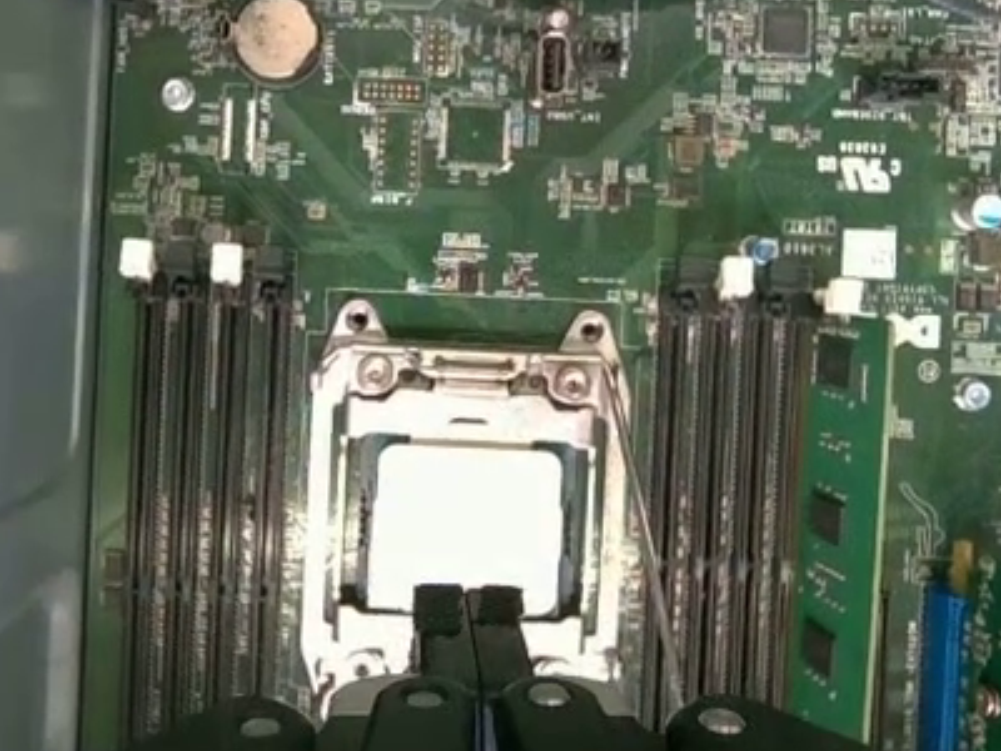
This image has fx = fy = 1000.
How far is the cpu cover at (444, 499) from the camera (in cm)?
24.0
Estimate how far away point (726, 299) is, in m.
0.224
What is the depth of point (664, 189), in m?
0.239
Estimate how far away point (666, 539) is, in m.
0.236
